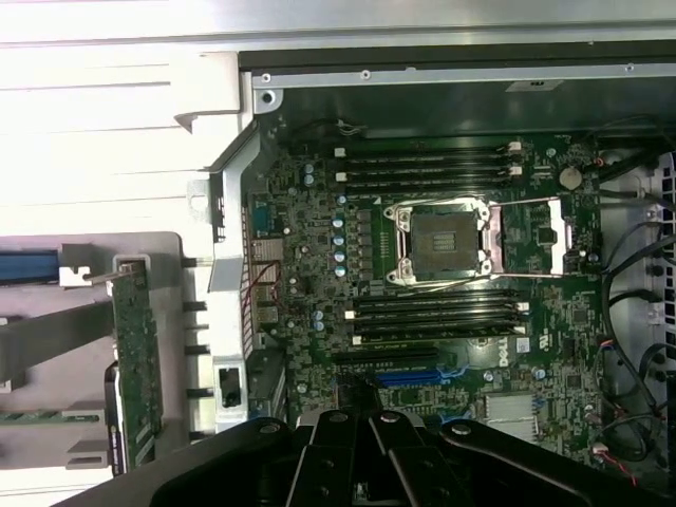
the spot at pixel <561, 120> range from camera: 12.8in
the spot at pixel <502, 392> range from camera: 14.4in
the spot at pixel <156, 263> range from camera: 13.4in
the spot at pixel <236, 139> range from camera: 8.3in
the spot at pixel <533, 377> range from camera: 14.5in
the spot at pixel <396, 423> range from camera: 4.2in
